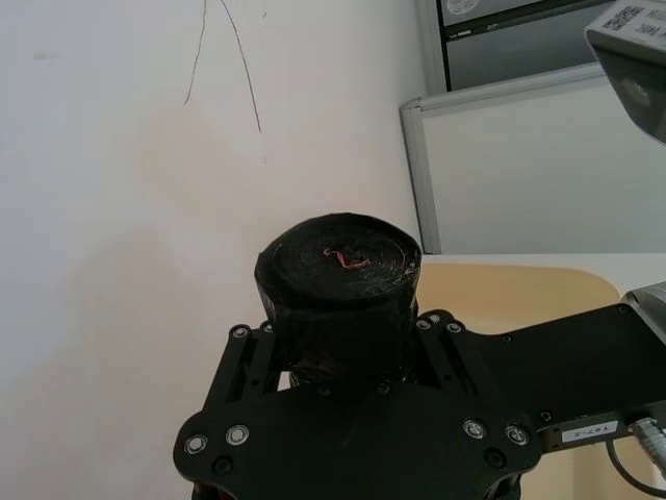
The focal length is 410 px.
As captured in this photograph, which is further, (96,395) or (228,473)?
(96,395)

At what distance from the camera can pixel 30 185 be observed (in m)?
0.18

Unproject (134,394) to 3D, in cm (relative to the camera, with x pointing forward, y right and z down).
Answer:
(22.0, -10.8, 8.1)

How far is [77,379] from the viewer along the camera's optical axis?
0.19 meters

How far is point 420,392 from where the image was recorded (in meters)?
0.12

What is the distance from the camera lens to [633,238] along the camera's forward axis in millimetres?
720

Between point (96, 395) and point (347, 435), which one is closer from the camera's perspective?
point (347, 435)

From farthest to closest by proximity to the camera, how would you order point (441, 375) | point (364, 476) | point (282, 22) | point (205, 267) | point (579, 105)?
point (579, 105)
point (282, 22)
point (205, 267)
point (441, 375)
point (364, 476)

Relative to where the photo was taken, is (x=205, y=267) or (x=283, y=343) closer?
(x=283, y=343)

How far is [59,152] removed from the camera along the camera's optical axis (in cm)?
18.7

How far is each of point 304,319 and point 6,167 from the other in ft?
0.47

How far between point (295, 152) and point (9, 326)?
0.856 feet

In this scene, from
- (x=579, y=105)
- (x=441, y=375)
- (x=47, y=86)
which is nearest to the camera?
(x=441, y=375)

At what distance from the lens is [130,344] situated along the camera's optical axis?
22.0 cm

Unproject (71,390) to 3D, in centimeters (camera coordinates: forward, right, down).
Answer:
(19.1, -12.4, 6.9)

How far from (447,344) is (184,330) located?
17.2cm

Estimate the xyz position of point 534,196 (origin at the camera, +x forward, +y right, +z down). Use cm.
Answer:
(72.8, 35.6, -8.5)

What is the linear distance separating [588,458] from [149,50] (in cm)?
43.2

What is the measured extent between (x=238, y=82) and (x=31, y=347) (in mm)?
218

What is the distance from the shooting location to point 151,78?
23.3 centimetres

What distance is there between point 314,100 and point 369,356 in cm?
33.8

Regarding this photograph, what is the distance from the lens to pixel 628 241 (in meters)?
0.72

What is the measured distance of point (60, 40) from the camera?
0.19 meters
